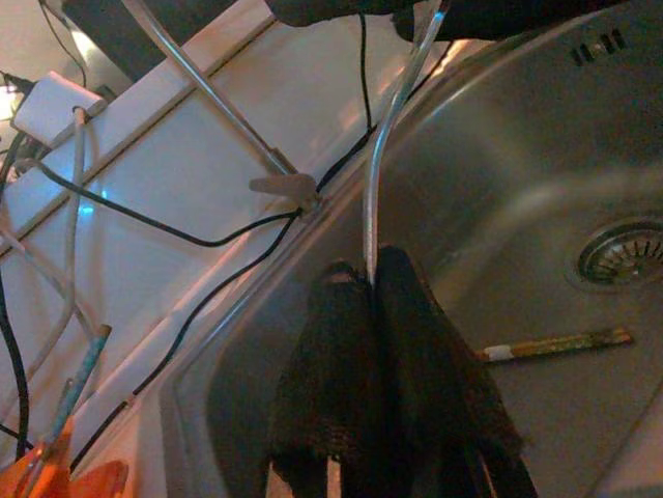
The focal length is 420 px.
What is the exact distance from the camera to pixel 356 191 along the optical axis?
478 millimetres

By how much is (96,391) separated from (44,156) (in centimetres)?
25.1

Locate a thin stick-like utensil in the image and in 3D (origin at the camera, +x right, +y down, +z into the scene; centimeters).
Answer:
(553, 343), at (20.1, 8.4, 38.3)

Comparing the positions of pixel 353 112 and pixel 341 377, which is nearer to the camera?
pixel 341 377

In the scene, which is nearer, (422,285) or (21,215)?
(422,285)

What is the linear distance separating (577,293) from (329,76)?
0.396 m

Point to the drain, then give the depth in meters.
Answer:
[622, 249], 0.408 meters

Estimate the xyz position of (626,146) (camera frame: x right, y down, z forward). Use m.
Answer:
(0.288, -0.104, 0.410)

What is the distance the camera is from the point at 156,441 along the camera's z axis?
340 millimetres

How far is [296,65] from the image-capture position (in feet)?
1.767

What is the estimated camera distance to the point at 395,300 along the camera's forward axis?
0.074 metres

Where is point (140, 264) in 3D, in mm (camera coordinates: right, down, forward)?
(-218, 13, 471)

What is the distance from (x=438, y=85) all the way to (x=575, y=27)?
7.21 inches

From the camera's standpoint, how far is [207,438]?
0.296 m

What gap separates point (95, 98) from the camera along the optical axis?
1.354 feet

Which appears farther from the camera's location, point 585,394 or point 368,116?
point 368,116

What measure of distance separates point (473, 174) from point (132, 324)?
43.4 centimetres

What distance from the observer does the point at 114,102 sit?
0.435m

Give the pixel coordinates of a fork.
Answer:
(371, 213)

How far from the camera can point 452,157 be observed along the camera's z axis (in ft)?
1.636
